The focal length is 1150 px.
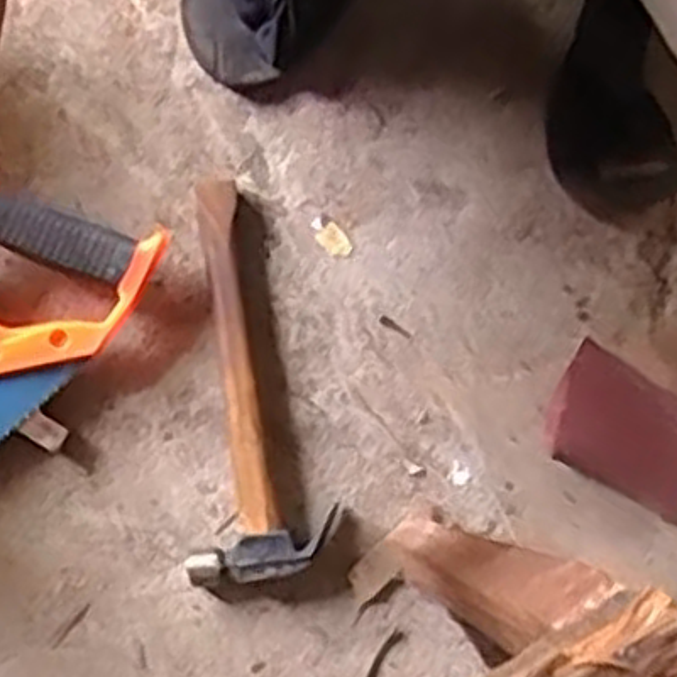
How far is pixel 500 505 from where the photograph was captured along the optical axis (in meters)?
0.70

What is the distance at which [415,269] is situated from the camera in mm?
731

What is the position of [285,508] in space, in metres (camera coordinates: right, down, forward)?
(-0.033, 0.104, 0.705)

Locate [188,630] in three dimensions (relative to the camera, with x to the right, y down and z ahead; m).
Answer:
(-0.090, 0.175, 0.691)

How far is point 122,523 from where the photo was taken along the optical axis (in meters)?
0.70

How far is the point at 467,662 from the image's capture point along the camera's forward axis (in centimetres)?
69.2

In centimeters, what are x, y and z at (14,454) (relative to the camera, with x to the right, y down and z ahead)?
(-19.8, 7.1, 69.7)

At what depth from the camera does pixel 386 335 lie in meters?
0.72

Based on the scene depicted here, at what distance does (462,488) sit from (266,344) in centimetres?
15.0

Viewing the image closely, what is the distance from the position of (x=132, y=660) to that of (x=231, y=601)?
0.224ft

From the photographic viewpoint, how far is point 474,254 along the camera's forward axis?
732 millimetres

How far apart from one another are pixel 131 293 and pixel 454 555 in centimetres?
28.5

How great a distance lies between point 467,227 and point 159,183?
201 millimetres

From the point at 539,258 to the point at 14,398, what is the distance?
33.9 centimetres

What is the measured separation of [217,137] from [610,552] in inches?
14.02

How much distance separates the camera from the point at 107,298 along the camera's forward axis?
71.8 cm

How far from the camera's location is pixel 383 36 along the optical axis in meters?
0.75

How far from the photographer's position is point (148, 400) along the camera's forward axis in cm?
71.4
